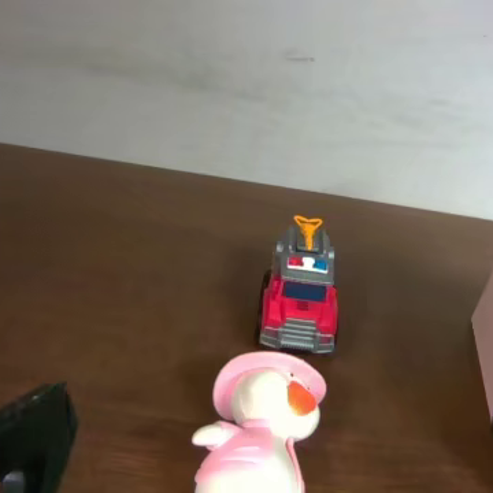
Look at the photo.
In the gripper's forward direction, the gap from the tips to the truck measures 19 cm.
With respect to the gripper tips, the lateral displacement of the pink-hatted duck toy is 1 cm left.
To be level with the pink-hatted duck toy, the gripper must still advance 11 cm.
